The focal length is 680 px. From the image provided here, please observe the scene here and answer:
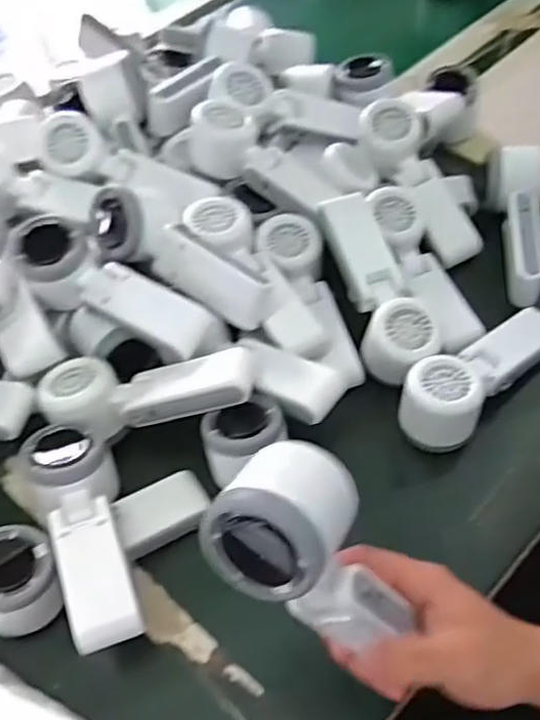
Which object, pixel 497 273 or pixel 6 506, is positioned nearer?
pixel 6 506

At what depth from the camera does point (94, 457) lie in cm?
48.6

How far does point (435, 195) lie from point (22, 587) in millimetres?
472

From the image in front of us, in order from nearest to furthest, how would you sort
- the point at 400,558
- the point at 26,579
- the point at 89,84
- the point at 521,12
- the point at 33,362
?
the point at 400,558 < the point at 26,579 < the point at 33,362 < the point at 89,84 < the point at 521,12

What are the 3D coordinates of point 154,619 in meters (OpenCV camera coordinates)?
(-0.080, 0.179, 0.460)

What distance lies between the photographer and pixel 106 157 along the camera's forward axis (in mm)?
658

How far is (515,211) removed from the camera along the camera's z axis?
2.019ft

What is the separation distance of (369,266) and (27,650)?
0.380 metres

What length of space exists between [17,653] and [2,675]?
0.122 ft

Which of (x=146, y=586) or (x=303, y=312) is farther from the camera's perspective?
(x=303, y=312)

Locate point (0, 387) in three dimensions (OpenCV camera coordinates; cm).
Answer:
(-19.9, 2.2, 52.6)

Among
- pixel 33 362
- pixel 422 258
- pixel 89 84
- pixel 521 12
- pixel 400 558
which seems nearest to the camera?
pixel 400 558

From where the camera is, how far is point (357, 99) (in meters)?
0.767

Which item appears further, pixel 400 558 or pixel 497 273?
pixel 497 273

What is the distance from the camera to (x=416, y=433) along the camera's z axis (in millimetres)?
508

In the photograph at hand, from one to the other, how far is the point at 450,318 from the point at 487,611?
28.7cm

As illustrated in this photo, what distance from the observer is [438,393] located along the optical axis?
488 millimetres

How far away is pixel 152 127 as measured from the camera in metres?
0.713

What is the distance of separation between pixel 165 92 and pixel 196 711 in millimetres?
539

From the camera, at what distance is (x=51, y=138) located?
2.122ft

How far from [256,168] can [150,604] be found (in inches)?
14.91

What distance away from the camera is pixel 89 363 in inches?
20.99

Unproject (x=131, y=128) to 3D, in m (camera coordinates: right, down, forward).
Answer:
(-0.127, -0.213, 0.687)
